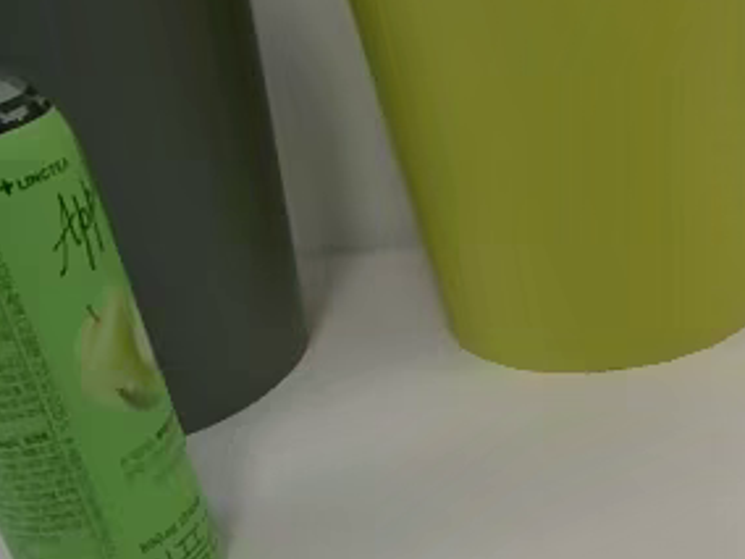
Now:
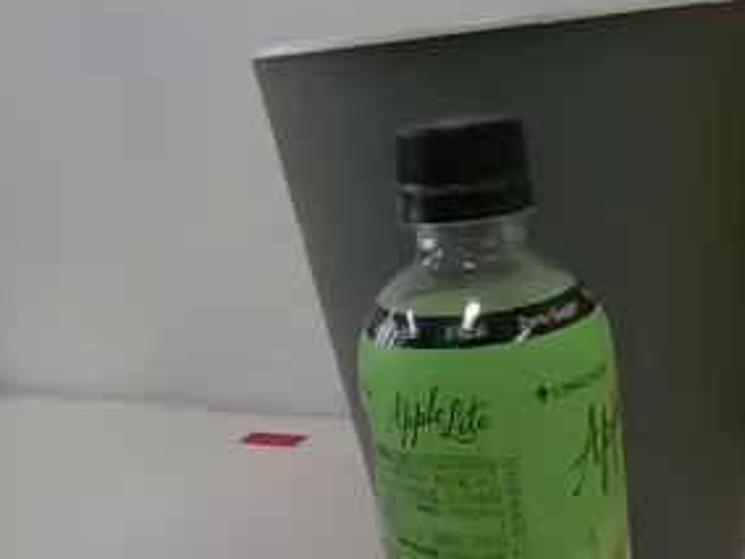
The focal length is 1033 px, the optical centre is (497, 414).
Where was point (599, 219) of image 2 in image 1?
[82, 45]
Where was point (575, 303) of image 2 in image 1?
[25, 107]
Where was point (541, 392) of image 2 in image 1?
[5, 185]
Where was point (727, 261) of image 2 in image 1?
[222, 75]
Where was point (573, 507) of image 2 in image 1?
[64, 284]
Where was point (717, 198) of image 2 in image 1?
[196, 17]
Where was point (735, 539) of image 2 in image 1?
[295, 329]
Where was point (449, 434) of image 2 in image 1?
out of view
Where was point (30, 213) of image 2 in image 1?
out of view
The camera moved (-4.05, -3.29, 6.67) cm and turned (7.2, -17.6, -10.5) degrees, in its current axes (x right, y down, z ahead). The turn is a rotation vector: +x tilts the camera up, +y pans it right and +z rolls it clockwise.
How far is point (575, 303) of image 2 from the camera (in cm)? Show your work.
In image 1: (25, 107)
Lens distortion: small
With the camera's turn undone = (25, 107) rotated by (-7.2, 17.6, 10.5) degrees = (422, 217)
Parallax in x = 422 − 575 = -153 px
Pixels from centre = 422 − 497 = -75 px
Depth = (focal length × move right − pixels from centre × move ahead) ÷ parallax = (1033 × (-4.05) − (-75) × 6.67) ÷ (-153) = (-4183.65 − (-500.25)) ÷ (-153) = -3683.4 ÷ (-153) = 24.1 cm
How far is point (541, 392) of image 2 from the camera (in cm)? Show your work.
In image 1: (5, 185)
Lens distortion: small
With the camera's turn undone = (5, 185) rotated by (-7.2, 17.6, 10.5) degrees = (392, 283)
Parallax in x = 392 − 541 = -149 px
Pixels from centre = 392 − 497 = -105 px
Depth = (focal length × move right − pixels from centre × move ahead) ÷ parallax = (1033 × (-4.05) − (-105) × 6.67) ÷ (-149) = (-4183.65 − (-700.35)) ÷ (-149) = -3483.3 ÷ (-149) = 23.4 cm
